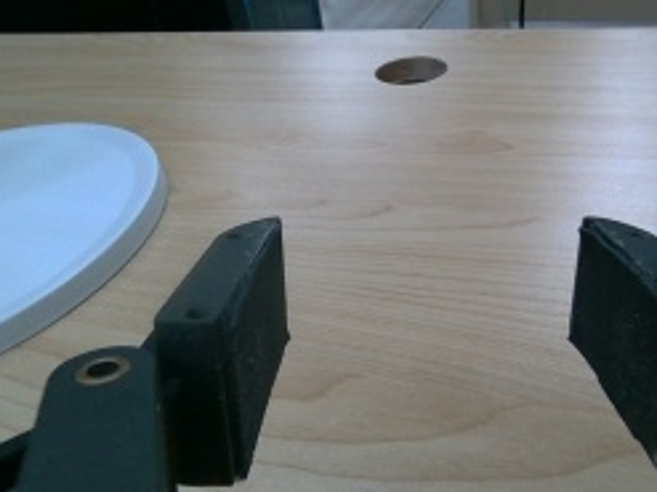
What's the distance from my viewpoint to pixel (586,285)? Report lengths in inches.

3.7 in

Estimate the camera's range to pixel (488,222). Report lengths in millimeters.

243 mm

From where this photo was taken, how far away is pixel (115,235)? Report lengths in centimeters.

26.4 cm

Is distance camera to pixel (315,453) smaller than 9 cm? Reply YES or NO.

NO

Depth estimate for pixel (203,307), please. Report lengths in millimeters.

76 mm

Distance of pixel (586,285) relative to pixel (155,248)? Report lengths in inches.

8.4 in

